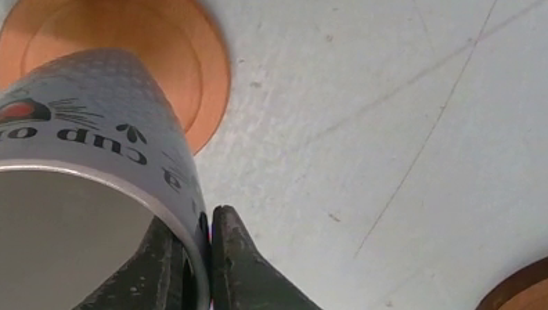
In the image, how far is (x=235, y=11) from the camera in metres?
0.22

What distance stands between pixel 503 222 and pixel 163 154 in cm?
20.1

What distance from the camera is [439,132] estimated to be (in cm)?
25.4

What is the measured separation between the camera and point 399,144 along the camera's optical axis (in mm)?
256

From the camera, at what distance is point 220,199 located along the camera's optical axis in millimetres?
265

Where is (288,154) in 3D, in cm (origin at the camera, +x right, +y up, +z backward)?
(0.5, 0.0, -25.5)

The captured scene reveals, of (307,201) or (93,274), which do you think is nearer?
(93,274)

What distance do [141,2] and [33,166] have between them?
11.8 cm

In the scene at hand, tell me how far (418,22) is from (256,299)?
166 mm

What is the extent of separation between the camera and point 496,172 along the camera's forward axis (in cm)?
26.7

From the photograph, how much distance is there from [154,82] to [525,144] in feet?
0.54

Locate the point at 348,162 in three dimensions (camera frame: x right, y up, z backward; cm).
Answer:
(3.0, -0.3, -25.9)

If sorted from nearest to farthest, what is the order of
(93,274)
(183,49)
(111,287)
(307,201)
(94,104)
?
(111,287) → (94,104) → (93,274) → (183,49) → (307,201)

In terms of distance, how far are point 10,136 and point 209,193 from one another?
0.506 feet

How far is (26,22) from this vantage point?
0.21 meters

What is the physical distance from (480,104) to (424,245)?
2.94 inches

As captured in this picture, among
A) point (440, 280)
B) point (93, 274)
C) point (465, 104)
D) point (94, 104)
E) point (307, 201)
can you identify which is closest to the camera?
point (94, 104)

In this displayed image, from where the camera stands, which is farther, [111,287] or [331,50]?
[331,50]

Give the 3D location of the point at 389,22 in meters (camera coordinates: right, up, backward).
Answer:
(0.042, 0.049, -0.227)

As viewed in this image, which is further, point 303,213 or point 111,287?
point 303,213

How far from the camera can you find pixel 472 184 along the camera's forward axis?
0.27m

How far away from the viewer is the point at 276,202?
0.27 meters

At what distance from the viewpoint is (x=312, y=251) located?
28.4cm
